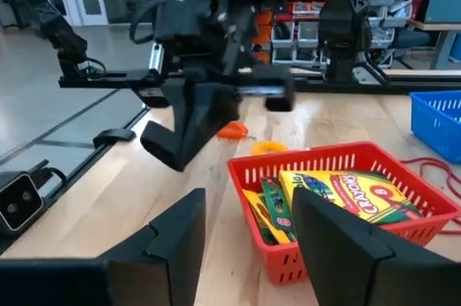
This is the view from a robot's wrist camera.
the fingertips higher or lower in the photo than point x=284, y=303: higher
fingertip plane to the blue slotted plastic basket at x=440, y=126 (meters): 0.247
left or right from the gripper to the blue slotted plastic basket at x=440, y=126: right
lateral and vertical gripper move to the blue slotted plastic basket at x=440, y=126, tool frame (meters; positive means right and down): 0.261, 0.042
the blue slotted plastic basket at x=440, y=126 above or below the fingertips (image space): above
